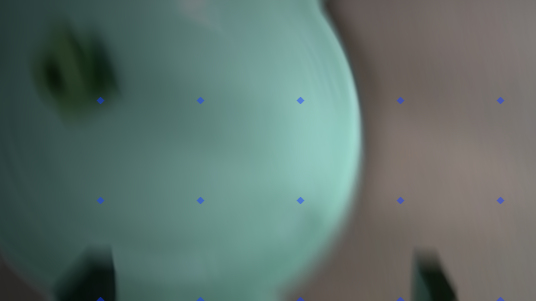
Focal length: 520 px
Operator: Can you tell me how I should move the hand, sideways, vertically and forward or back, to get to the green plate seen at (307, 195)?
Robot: 1.5 cm to the right, 0.6 cm up, 8.6 cm forward.
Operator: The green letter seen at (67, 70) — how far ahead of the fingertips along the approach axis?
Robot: About 7.0 cm.
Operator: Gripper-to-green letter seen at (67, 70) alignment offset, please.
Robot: 9.2 cm to the left, 6.7 cm up.
